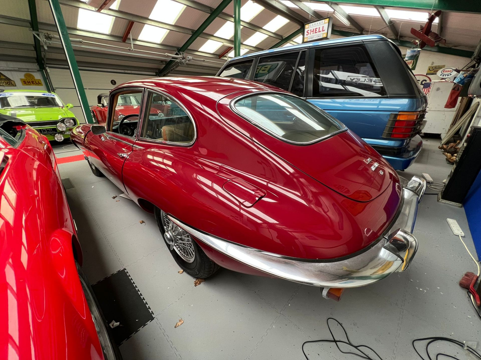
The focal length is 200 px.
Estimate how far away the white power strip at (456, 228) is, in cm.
214.5
